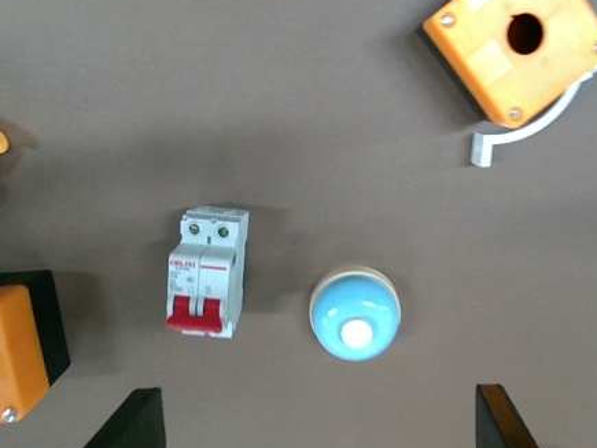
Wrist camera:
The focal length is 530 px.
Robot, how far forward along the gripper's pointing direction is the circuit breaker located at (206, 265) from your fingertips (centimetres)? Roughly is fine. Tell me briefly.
It's 15 centimetres.
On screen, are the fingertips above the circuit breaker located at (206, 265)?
No.
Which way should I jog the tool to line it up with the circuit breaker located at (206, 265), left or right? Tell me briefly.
Left!
